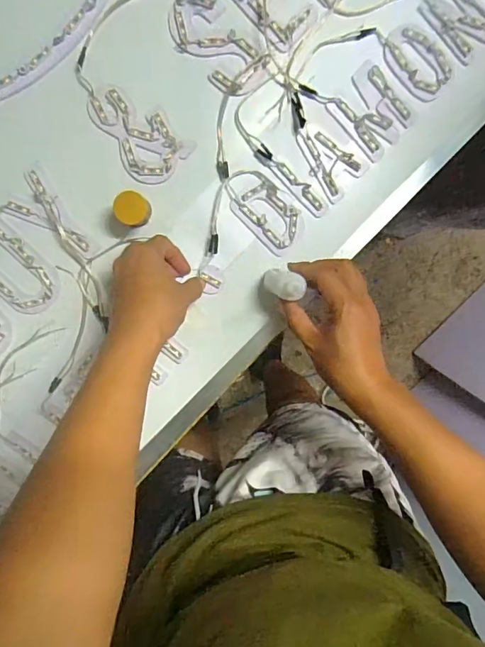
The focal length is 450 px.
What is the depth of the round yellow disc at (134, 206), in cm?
47.1
